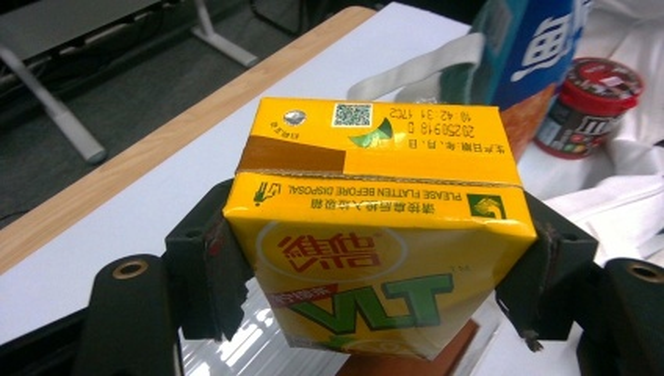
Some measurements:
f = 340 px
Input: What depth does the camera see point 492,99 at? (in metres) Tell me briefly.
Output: The distance from the camera to point 492,99 is 0.218 metres.
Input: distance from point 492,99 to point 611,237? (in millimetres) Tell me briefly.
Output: Between point 492,99 and point 611,237, the distance is 119 millimetres.
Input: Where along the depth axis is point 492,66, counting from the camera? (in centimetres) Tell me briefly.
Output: The estimated depth of point 492,66 from the camera is 20.2 centimetres.
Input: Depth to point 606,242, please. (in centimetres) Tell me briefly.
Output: The distance between the lens and point 606,242 is 21.8 centimetres.
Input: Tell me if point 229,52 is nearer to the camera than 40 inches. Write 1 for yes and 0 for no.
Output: 0
